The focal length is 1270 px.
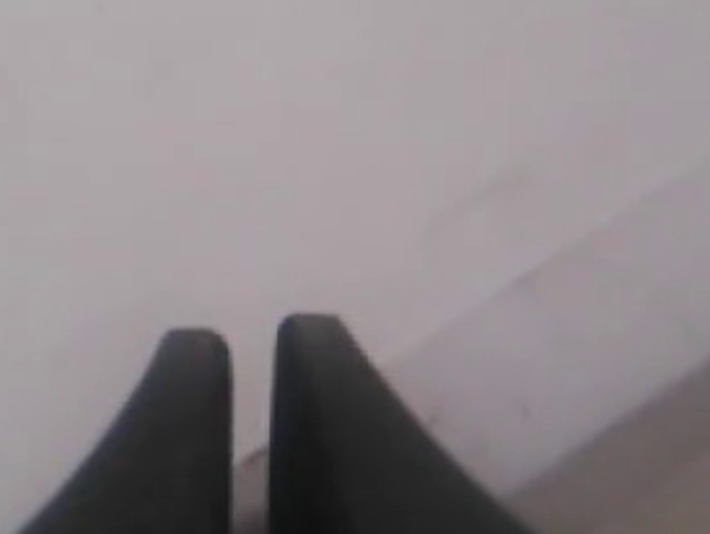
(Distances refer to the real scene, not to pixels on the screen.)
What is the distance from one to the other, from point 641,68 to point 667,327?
41 millimetres

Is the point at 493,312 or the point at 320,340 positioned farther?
the point at 493,312

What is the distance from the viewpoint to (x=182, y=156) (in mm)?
173

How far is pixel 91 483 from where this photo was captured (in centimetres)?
8.6

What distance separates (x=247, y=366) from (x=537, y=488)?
0.121 ft

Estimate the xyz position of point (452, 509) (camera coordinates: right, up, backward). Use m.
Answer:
(0.006, -0.015, -0.085)

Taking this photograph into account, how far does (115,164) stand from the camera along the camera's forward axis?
175 mm

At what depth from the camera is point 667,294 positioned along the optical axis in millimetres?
139

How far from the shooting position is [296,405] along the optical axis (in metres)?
0.099

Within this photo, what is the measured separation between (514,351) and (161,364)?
0.153ft

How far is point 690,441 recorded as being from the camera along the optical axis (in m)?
0.139

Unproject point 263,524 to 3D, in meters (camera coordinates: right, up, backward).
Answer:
(-0.010, -0.026, -0.136)

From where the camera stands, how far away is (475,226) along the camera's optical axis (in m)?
0.154

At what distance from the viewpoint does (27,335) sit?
0.526 feet

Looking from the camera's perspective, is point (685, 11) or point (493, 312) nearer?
point (493, 312)

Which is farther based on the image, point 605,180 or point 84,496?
point 605,180

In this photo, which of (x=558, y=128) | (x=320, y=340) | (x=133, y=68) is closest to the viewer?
(x=320, y=340)

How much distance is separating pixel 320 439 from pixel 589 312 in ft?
0.179

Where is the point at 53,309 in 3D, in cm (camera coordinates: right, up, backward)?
(-3.9, -0.6, -16.2)

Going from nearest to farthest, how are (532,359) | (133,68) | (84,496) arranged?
(84,496) → (532,359) → (133,68)

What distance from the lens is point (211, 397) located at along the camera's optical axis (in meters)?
0.099

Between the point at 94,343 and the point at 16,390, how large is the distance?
11mm
